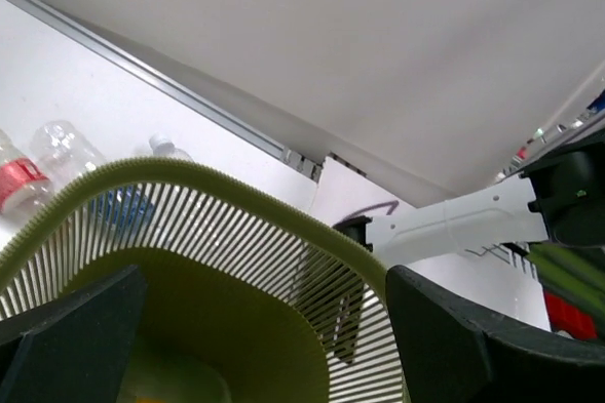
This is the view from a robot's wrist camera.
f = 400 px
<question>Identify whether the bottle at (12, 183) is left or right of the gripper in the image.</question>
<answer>left</answer>
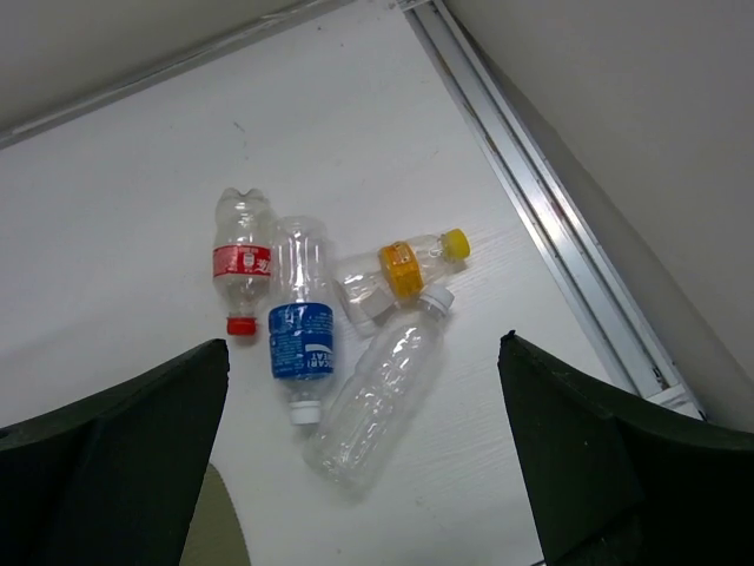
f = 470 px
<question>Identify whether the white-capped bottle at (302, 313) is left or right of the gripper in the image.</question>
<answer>left</answer>
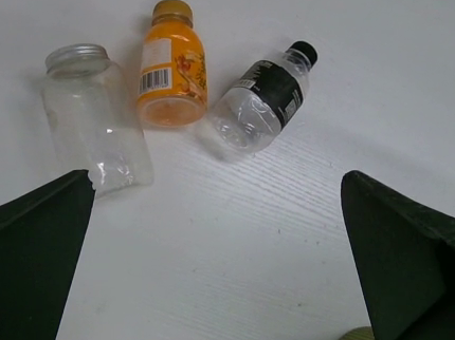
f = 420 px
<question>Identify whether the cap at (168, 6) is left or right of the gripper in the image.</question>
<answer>left</answer>
